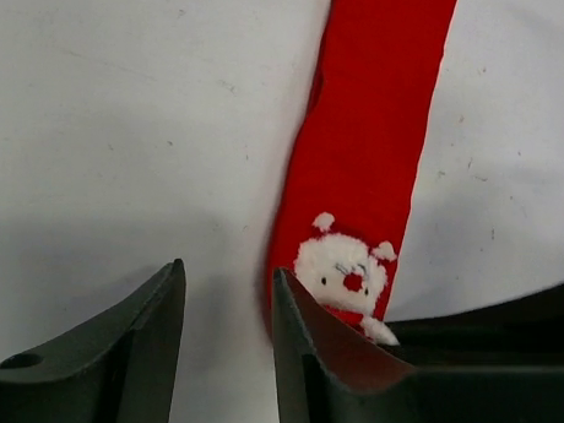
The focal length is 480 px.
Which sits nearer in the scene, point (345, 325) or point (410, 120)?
point (345, 325)

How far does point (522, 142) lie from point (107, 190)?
0.957ft

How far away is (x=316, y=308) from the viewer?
10.8cm

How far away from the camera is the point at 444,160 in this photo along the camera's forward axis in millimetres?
284

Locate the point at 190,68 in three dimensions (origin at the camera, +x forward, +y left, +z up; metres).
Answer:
(0.179, 0.035, 0.054)

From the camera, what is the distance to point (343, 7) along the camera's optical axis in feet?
0.731

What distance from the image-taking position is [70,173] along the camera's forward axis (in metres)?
0.152

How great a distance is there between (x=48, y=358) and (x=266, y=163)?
0.460 feet

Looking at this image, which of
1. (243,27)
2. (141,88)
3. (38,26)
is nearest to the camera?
(38,26)

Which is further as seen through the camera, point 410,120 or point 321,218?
point 410,120

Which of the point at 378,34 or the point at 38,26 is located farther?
the point at 378,34

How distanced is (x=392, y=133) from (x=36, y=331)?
18.3 centimetres

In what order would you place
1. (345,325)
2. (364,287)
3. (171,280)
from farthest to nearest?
(364,287)
(171,280)
(345,325)

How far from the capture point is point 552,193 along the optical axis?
372 millimetres

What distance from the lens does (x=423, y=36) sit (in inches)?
10.19

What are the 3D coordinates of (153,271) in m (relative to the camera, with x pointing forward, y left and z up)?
(0.172, 0.047, -0.022)

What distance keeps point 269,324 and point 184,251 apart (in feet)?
0.172

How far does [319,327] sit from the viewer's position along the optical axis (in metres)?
0.095

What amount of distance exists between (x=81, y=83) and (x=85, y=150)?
0.071 ft

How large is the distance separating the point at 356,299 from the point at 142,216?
0.103 meters

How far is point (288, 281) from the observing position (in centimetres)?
12.8

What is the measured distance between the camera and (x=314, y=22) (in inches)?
8.58

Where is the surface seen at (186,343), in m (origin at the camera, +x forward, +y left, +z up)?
(0.181, 0.037, -0.051)
